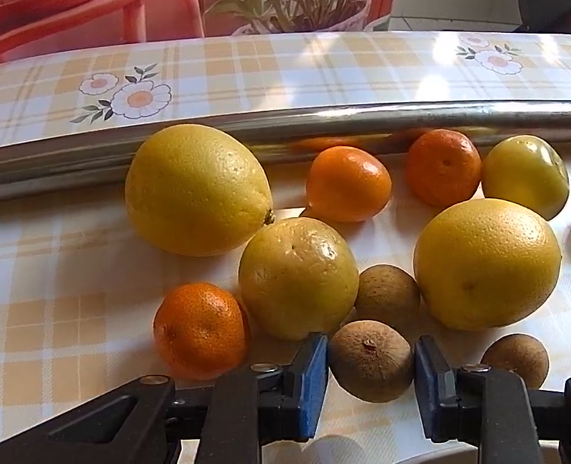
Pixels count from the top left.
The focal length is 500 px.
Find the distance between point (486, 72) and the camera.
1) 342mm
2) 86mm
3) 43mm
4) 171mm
1
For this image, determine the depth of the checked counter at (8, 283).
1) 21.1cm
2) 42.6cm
1
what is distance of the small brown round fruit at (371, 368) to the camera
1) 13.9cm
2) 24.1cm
1
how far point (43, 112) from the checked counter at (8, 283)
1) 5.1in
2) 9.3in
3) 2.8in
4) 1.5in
1
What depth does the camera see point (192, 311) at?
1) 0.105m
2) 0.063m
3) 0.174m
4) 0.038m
3
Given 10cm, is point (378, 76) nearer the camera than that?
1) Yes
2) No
2
